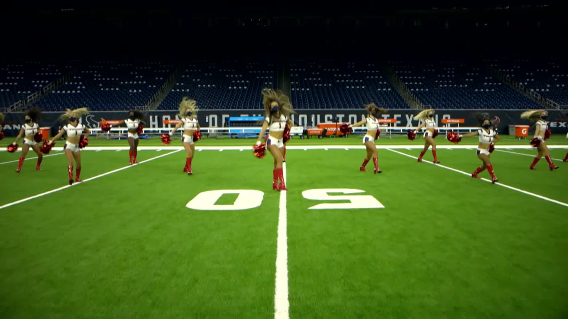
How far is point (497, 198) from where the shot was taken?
7.44 m

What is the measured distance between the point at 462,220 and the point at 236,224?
3.78 metres

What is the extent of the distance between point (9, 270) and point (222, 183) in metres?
5.73

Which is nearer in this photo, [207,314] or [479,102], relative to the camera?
[207,314]

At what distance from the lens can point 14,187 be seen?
895 cm

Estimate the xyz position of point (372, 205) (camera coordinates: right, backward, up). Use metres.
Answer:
(1.75, -6.87, -0.92)

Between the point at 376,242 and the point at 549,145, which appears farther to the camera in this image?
the point at 549,145

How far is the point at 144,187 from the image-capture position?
889 cm

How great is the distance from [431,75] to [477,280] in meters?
42.5

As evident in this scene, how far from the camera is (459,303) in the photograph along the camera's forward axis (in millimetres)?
3176

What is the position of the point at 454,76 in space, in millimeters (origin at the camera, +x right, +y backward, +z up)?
(20093, -40938, 9746)

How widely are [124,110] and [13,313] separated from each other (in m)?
34.1

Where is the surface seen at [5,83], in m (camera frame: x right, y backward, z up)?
(-31.34, -39.12, 8.57)

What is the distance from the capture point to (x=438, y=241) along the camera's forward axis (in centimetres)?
481

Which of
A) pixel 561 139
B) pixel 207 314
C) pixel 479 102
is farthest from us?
pixel 479 102

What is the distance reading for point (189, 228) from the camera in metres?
5.49

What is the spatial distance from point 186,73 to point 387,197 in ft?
131

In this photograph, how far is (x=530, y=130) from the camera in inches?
1314

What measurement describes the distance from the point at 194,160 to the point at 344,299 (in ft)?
40.7

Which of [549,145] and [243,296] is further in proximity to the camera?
[549,145]

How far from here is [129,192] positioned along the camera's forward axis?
8.20m

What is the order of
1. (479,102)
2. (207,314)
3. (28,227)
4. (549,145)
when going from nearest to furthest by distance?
1. (207,314)
2. (28,227)
3. (549,145)
4. (479,102)

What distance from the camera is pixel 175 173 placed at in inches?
440
